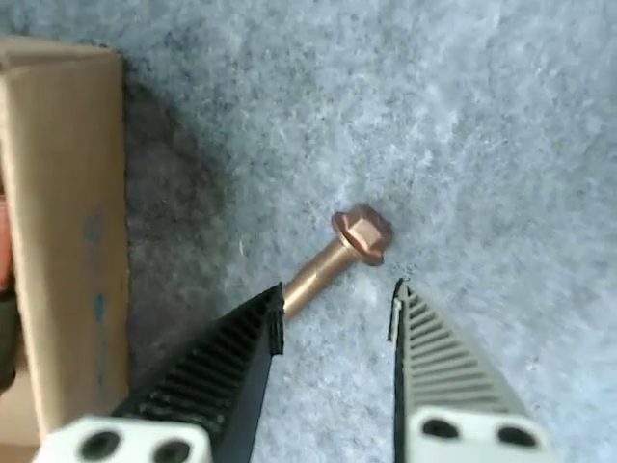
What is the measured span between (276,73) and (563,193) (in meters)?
0.094

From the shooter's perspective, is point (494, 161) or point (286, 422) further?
point (286, 422)

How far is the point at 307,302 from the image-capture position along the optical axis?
0.480 ft

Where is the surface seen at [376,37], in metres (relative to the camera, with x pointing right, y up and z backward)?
(0.018, 0.051, -0.114)

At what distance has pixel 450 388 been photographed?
9.3 cm

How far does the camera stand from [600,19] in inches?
4.43

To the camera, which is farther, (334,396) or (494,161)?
(334,396)

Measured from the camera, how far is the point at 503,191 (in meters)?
0.133

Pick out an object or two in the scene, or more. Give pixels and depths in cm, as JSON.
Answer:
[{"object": "bolt", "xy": [335, 255], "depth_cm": 13.7}]

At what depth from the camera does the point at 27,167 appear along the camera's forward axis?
73 millimetres

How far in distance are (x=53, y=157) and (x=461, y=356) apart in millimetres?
96

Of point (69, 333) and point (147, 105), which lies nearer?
point (69, 333)

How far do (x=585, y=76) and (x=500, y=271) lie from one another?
0.063m

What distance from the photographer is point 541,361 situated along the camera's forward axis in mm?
164

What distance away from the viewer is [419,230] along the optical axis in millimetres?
139

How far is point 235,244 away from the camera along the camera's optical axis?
139 mm

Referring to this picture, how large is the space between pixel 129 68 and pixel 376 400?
0.470 ft

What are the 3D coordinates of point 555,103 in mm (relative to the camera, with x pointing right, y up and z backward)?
(69, 36, -122)
